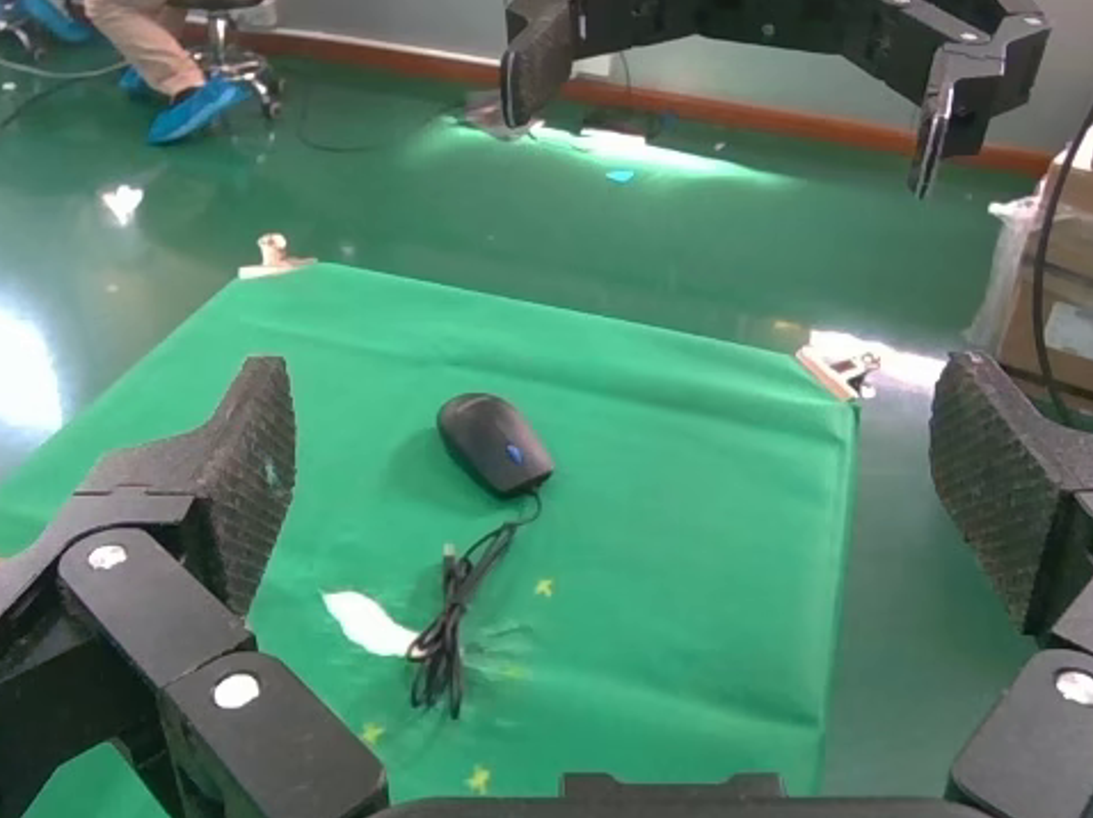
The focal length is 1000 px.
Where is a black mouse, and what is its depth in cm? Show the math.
Location: (497, 439)
Edge pixels: (465, 471), (523, 413)
Span in the image = sqrt((523 - 465)^2 + (471 - 413)^2) = 82 px
Actual span ≈ 6.6 cm
Distance from the camera = focal length * actual span / span in the image = 1000 * 6.6 / 82 = 80.5 cm
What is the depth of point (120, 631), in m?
0.093
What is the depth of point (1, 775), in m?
0.098
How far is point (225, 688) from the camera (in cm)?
8.5
